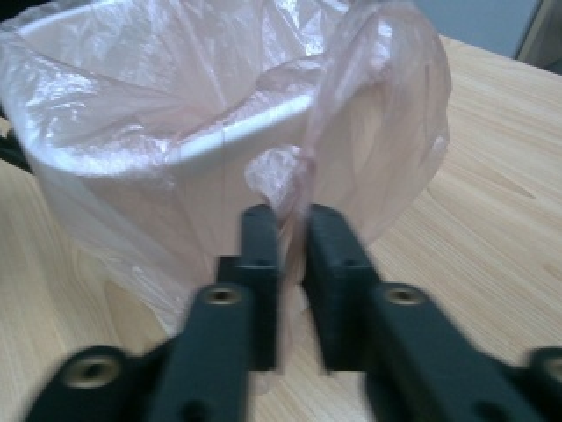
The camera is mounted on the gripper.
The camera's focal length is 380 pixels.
What depth would a depth sensor at the camera report for the point at <497, 245>?
=> It's about 26.6 centimetres away.
Would you say the point at <538, 287> sits under 20 centimetres away from the camera? Yes or no?
=> No.
Relative to the camera, is the point at <369, 294> farther off than the point at <318, 385>? Yes or no?
=> No.
Give me the depth of the point at <311, 400>.
=> I'd say 20.1 centimetres.
Can you tell how far the point at <367, 285> is from the camera?
=> It's 7.7 centimetres away.
How far from the camera would you say the point at <557, 255> is?
=> Around 26.0 centimetres.
